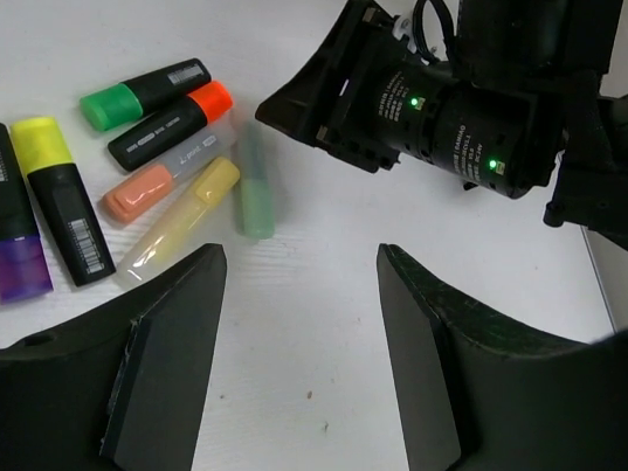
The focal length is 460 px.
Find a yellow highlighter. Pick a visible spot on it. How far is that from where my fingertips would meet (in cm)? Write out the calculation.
Where the fingertips would meet: at (299, 252), depth ≈ 14.9 cm
Yellow highlighter: at (152, 255), depth ≈ 29.8 cm
Forward = object depth − fingertip depth = 29.8 − 14.9 = 14.9 cm
Right of the fingertips ≈ -10.2 cm
Down from the fingertips ≈ 1.8 cm
Straight-line distance = √(forward² + right² + down²) = √(14.9² + (-10.2)² + 1.8²) = 18.1 cm
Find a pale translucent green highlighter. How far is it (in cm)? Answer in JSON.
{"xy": [259, 219], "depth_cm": 34.4}
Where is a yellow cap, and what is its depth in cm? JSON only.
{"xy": [40, 146], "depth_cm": 26.9}
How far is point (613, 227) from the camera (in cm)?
20.6
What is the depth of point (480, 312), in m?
0.088
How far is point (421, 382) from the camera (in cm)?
8.7
